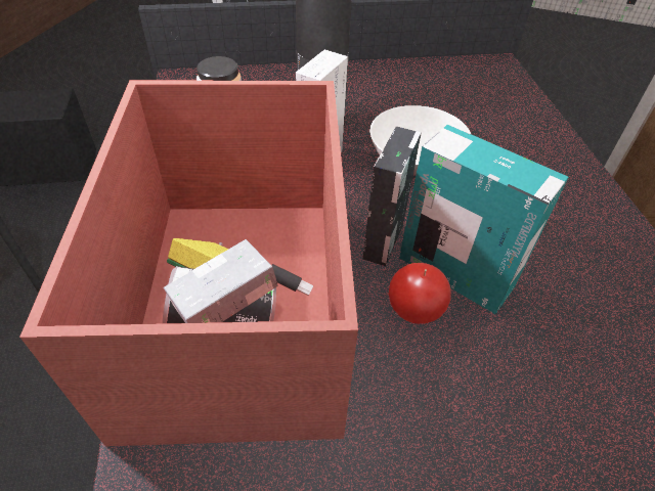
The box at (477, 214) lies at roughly 60 cm from the camera.
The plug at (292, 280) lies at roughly 56 cm from the camera.
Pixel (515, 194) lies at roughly 55 cm from the camera.
